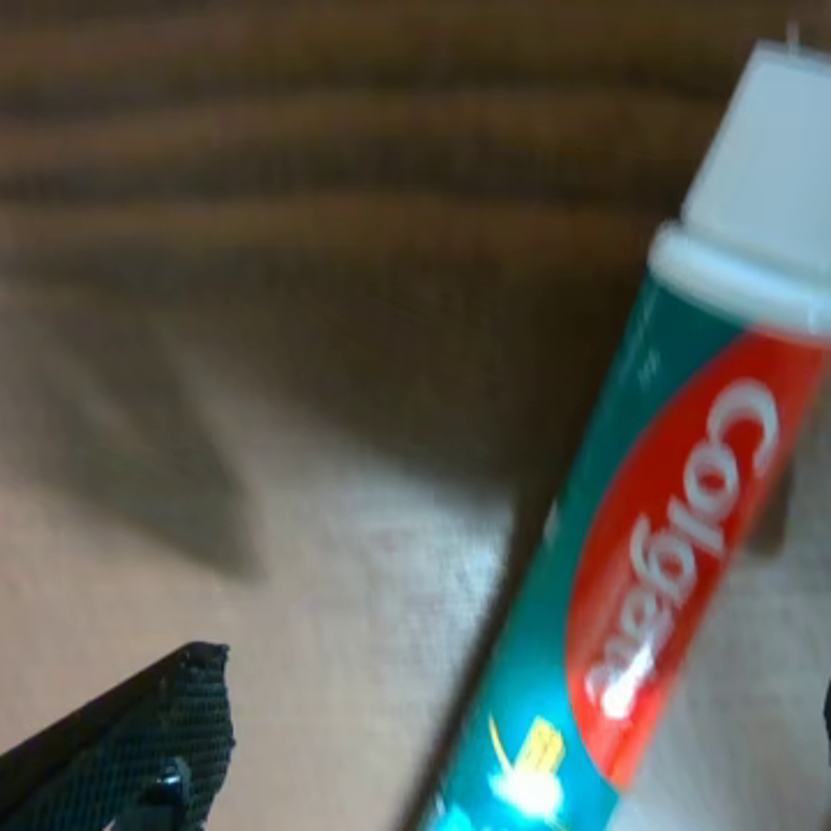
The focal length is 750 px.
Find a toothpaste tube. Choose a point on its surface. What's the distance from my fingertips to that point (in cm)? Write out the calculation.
Where the fingertips would meet: pixel (504, 682), depth ≈ 9.5 cm
Toothpaste tube: pixel (742, 315), depth ≈ 7.7 cm
Forward = object depth − fingertip depth = 7.7 − 9.5 = -1.8 cm
Right of the fingertips ≈ 2.4 cm
Down from the fingertips ≈ -4.4 cm
Straight-line distance = √(forward² + right² + down²) = √((-1.8)² + 2.4² + (-4.4)²) = 5.3 cm
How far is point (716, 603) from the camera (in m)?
0.109
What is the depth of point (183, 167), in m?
0.086
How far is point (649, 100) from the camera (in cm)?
8.3
